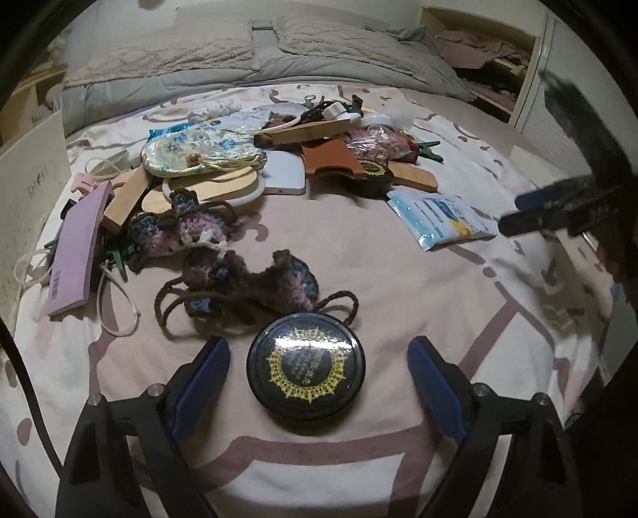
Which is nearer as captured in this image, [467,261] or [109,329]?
[109,329]

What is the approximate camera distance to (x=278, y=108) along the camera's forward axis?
321 mm

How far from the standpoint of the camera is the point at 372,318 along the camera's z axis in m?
0.125

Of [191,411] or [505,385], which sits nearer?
[191,411]

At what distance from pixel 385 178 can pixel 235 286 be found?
0.158 metres

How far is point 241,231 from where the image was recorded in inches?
6.20

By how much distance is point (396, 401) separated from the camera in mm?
96

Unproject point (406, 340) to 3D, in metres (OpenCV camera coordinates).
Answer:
(0.046, 0.034, 0.117)

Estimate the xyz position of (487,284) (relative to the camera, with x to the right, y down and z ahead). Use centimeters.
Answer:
(12.2, 0.8, 14.6)

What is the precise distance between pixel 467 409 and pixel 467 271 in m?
0.119

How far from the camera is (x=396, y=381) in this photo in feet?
0.337

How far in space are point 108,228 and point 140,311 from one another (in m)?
0.068

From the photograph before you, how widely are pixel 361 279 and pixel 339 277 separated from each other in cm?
1.3

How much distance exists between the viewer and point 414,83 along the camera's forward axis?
77.7 cm

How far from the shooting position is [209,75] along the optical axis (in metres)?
0.513

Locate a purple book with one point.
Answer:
(76, 247)

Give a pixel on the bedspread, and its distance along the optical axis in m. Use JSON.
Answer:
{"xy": [399, 279], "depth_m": 0.144}

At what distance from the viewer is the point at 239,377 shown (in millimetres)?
101

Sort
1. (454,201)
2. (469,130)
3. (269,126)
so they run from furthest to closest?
1. (469,130)
2. (269,126)
3. (454,201)
